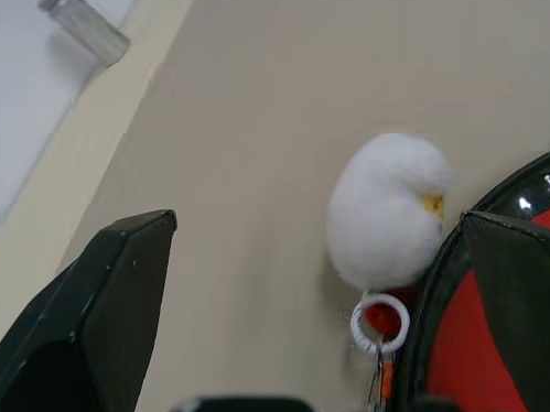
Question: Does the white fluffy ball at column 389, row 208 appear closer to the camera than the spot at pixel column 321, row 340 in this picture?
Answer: yes

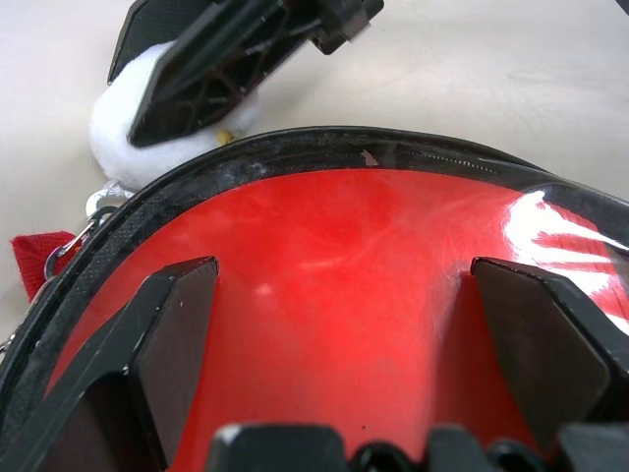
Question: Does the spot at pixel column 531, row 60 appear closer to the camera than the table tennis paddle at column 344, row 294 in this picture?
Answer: no

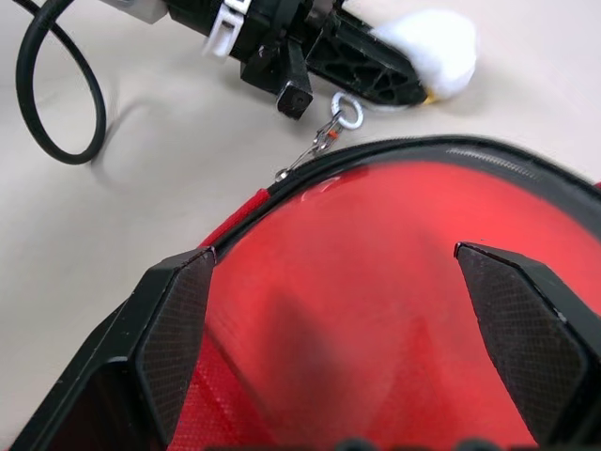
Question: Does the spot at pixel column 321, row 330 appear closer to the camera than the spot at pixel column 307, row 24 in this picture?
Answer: yes

